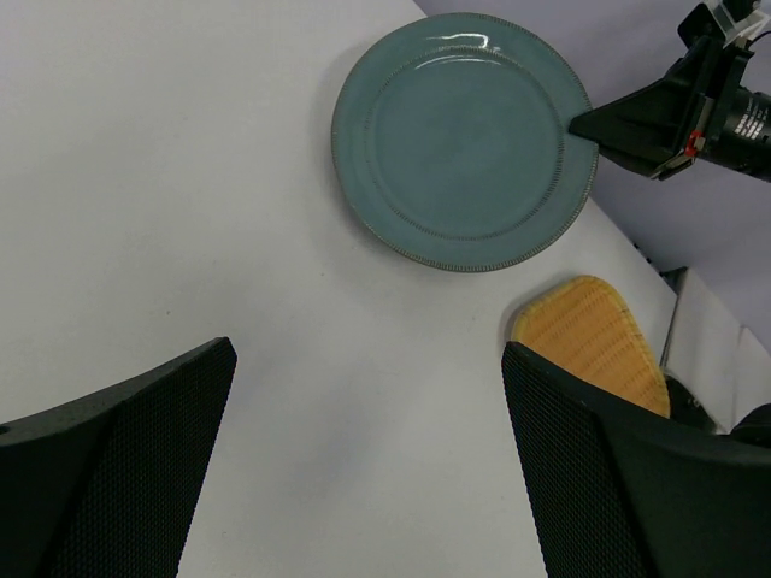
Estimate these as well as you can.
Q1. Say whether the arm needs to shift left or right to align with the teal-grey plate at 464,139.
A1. right

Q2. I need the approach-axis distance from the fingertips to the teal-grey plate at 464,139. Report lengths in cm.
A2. 27.3 cm

